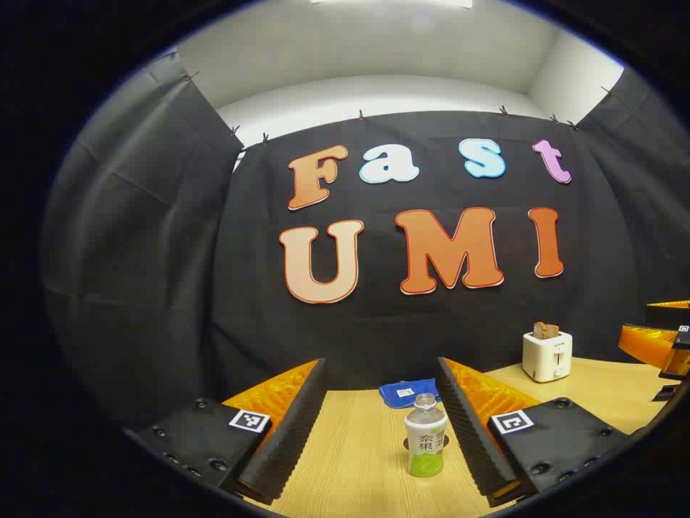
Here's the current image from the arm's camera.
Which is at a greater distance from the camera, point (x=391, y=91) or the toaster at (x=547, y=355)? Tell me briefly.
My answer is point (x=391, y=91).
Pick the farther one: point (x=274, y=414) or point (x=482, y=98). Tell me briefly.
Point (x=482, y=98) is the more distant one.
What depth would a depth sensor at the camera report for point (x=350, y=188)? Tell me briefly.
About 85.6 cm.
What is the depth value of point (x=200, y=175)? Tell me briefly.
Somewhere near 87.8 cm.
